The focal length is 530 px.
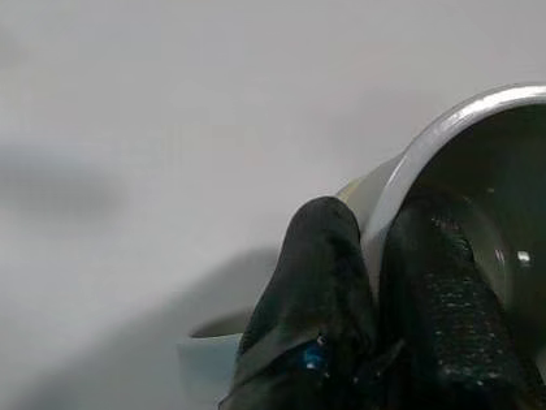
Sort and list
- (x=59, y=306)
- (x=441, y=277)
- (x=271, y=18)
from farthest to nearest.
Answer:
1. (x=271, y=18)
2. (x=59, y=306)
3. (x=441, y=277)

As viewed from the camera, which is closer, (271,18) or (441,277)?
(441,277)

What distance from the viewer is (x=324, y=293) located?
0.206ft

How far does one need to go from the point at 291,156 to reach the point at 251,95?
0.033 metres

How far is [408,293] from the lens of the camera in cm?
6.7

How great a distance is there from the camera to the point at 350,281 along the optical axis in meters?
0.065

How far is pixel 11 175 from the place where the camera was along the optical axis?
0.196 m

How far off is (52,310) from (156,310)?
0.032 metres

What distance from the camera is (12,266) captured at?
185mm

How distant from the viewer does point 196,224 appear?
8.14 inches

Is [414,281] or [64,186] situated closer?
[414,281]

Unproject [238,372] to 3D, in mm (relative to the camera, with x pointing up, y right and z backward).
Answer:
(-20, -4, -66)

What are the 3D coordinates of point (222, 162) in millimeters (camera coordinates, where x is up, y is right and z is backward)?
(18, -20, -220)

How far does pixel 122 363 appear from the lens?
181 mm

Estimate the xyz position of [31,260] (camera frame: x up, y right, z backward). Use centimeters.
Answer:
(-1.8, -7.9, -18.7)

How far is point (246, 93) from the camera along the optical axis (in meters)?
0.236

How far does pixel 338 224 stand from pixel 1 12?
19.8cm

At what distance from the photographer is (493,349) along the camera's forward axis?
5.9 cm

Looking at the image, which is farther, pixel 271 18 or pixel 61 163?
pixel 271 18

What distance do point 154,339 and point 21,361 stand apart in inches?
1.53

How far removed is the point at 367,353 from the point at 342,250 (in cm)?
1.4

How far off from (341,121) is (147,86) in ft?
0.280

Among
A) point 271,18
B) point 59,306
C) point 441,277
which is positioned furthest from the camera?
point 271,18
